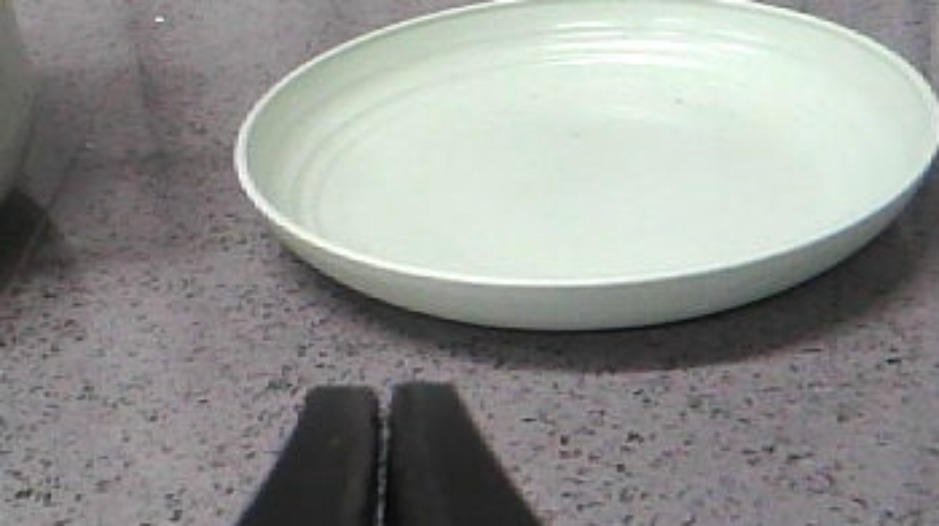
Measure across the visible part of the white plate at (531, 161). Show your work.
Physical size ≈ 18.5 cm
Edge pixels: (237, 161), (929, 161)
Size in the image = 929 − 237 = 692 px
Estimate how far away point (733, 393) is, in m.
0.30
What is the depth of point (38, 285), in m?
0.38
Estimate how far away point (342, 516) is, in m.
0.09
